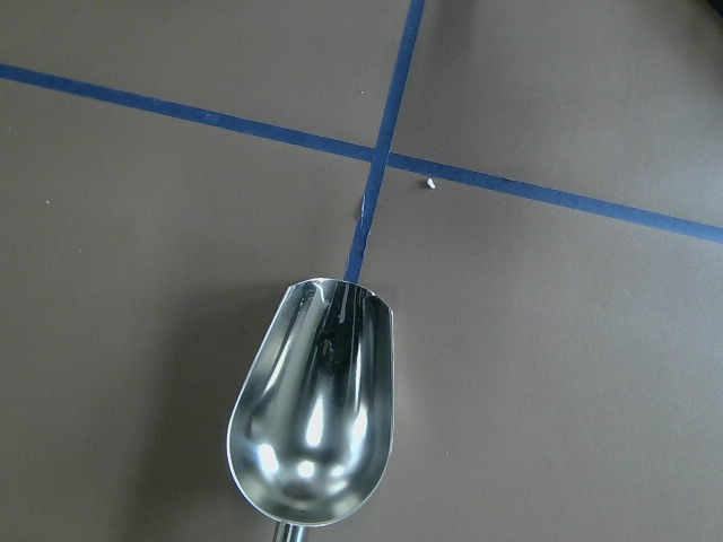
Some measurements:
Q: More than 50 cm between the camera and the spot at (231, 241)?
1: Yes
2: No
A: 2
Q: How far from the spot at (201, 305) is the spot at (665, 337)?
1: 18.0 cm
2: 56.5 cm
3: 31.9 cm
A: 3
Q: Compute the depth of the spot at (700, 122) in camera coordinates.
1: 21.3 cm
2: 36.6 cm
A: 2
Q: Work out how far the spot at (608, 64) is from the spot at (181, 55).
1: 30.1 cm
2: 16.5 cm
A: 1
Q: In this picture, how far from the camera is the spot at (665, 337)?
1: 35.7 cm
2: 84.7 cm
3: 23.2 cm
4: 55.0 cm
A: 1
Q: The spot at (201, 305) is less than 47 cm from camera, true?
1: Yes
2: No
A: 1
